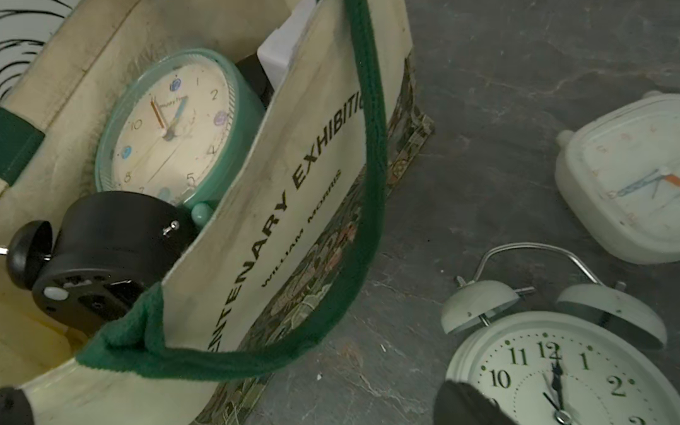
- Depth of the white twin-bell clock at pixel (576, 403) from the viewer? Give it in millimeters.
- Close to 282 mm.
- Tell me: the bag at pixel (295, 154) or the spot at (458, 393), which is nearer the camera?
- The spot at (458, 393), by the look of it.
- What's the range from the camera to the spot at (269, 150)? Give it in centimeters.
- The depth is 17.7 cm.
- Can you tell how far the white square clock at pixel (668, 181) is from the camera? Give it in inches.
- 12.9 in from the camera.
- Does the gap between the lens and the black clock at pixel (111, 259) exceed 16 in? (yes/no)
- No.
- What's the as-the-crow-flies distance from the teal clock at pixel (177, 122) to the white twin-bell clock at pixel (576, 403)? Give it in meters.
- Roughly 0.276 m in a straight line.
